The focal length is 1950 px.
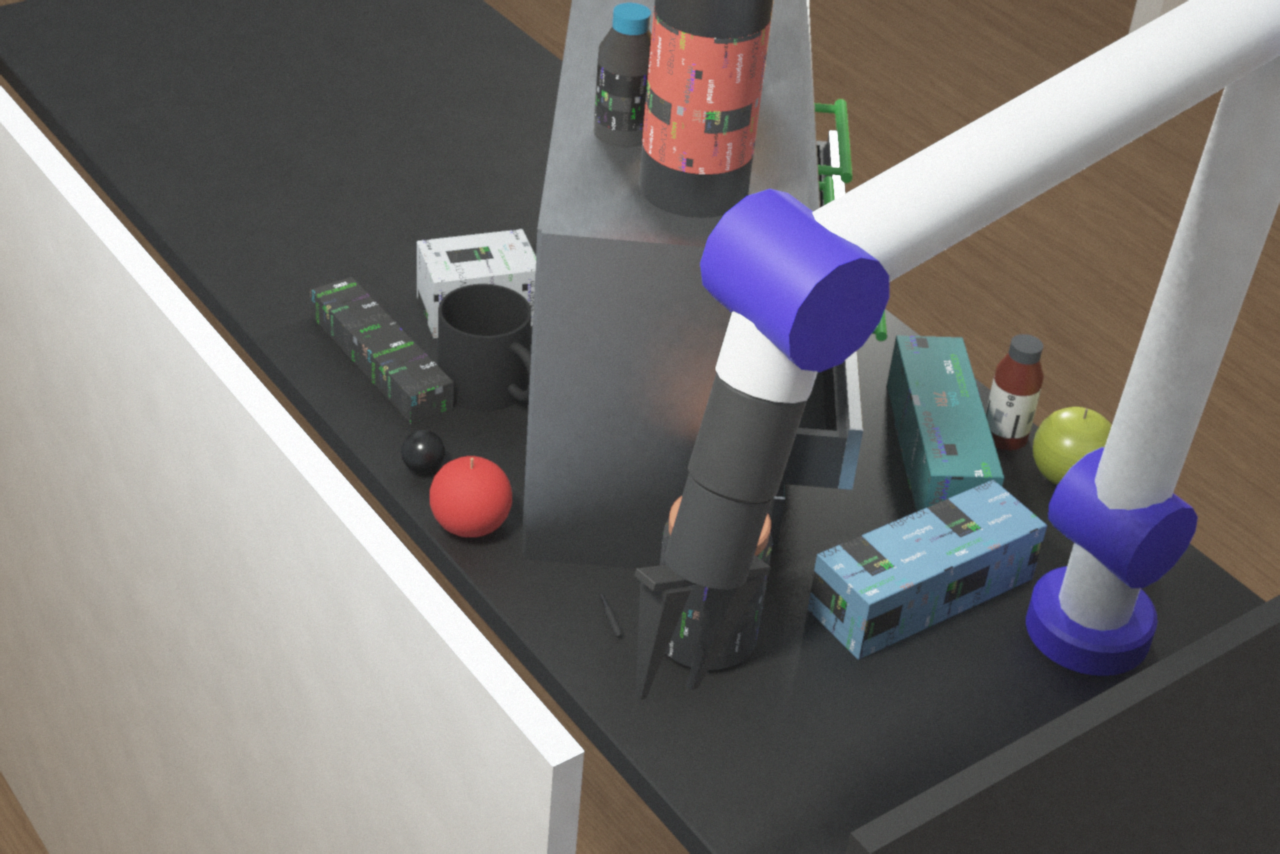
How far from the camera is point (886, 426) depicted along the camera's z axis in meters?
1.886

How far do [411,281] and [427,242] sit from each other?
0.077 meters

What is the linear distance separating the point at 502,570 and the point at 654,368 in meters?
0.248

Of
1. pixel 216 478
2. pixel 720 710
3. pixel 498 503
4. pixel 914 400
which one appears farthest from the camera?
pixel 914 400

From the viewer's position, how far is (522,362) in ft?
6.064

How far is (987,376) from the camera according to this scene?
127.02 inches

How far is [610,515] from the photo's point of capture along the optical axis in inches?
65.57

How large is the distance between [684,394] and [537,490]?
16.3 cm

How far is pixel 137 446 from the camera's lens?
58.20 inches

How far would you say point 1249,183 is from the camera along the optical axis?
4.514ft

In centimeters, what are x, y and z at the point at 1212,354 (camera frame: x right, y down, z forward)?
(43.0, -5.5, 146.7)

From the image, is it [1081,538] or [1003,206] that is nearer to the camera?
[1003,206]

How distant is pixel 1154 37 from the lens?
4.146 ft

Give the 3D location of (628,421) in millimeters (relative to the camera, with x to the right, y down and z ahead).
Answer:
(-9, -5, 1601)

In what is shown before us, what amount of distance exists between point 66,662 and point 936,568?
869mm

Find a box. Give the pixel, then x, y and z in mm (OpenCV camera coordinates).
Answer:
(925, 568), at (239, 118, 1634)

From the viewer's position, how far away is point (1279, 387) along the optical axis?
3.264m

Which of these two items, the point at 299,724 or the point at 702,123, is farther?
the point at 702,123
